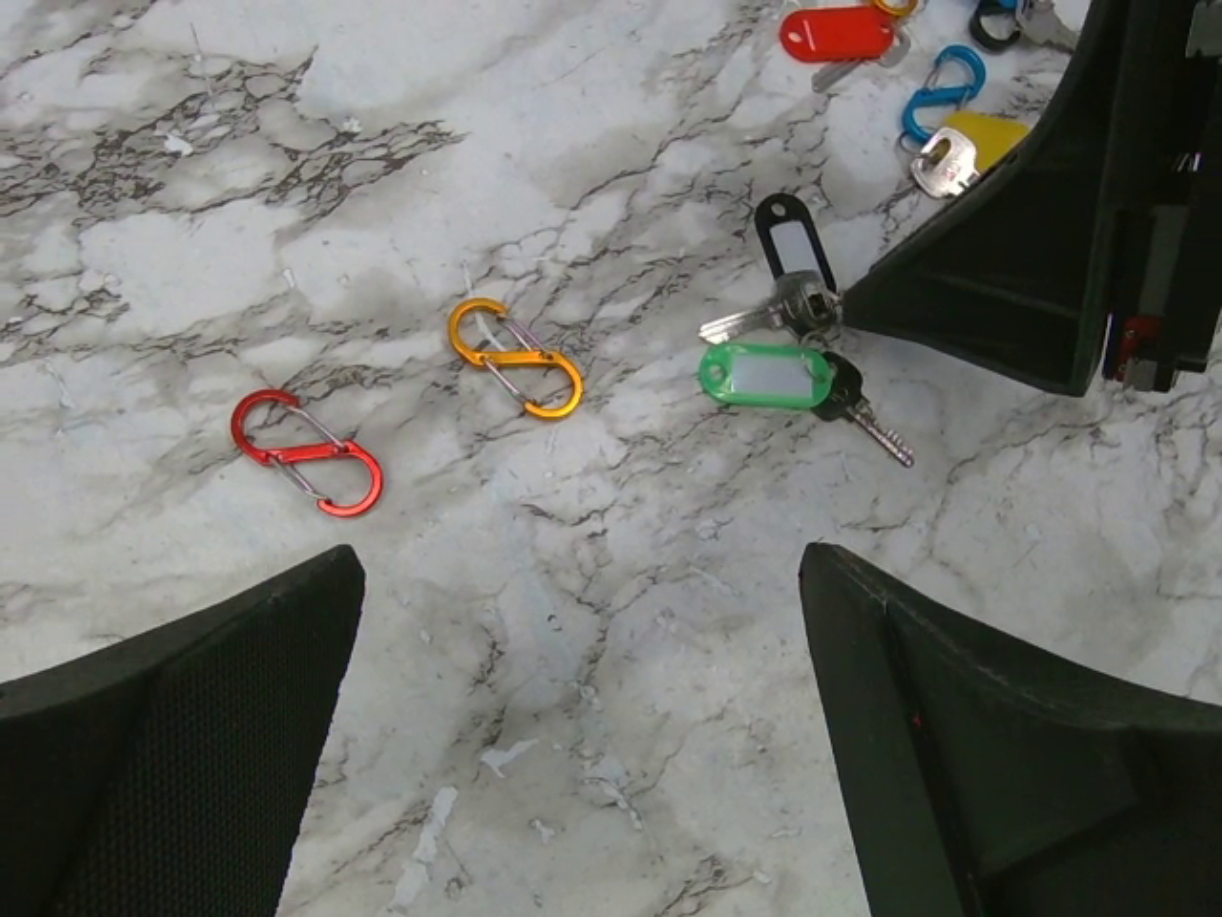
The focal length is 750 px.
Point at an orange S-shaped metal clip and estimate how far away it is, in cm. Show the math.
Location: (537, 354)
Edge pixels: (457, 307), (574, 409)
Size in pixels = √((574 − 457)² + (409 − 307)²) = 155 px
Physical size ≈ 5.1 cm
Depth = focal length × physical size / size in pixels = 750 × 5.1 / 155 = 24.7 cm
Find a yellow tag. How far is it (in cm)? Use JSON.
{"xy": [995, 134], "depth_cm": 30.0}
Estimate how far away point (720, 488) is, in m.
0.261
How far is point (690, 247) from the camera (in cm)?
27.4
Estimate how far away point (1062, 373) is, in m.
0.203
